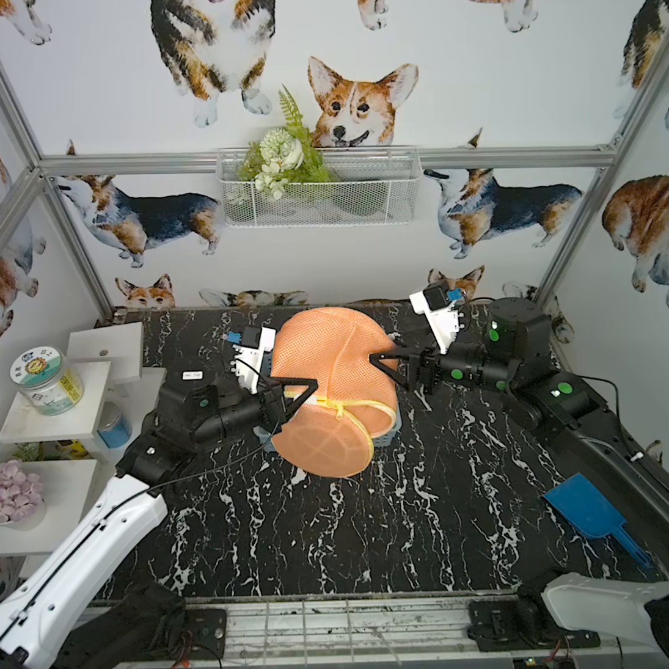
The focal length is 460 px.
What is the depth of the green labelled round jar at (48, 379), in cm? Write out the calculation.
Edges: (27, 399), (68, 359)
Real size ≈ 8.7 cm
Apparent size = √((68 − 27)² + (399 − 359)²) = 57 px
Distance = focal length × real size / apparent size = 460 × 8.7 / 57 = 70.2 cm
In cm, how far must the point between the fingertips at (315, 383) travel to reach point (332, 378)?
2.7
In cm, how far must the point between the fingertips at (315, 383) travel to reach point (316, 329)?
8.7
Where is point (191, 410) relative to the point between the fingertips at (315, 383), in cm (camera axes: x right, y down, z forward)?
-14.8, 2.0, -14.2
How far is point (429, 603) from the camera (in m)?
0.794
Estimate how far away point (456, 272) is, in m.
1.211
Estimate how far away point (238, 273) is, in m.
1.215
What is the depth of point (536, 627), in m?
0.669
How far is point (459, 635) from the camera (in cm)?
76.9
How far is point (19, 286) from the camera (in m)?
0.886
